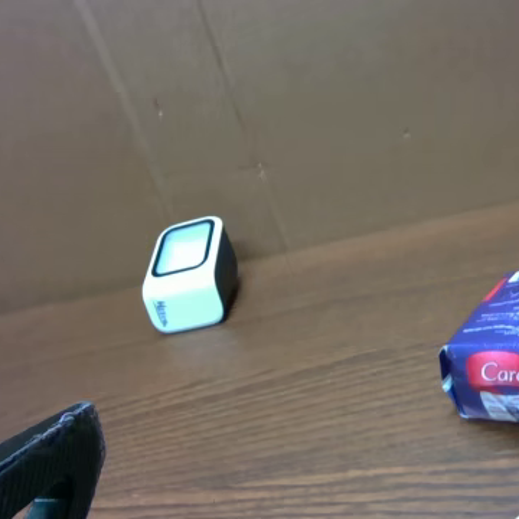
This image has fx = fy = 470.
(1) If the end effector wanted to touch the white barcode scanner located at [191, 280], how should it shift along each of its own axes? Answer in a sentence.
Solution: The fingertips will meet the white barcode scanner located at [191, 280] after a gripper-frame move of 152 millimetres left, 167 millimetres down and 388 millimetres forward.
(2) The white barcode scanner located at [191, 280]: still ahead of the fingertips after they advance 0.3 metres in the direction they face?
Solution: yes
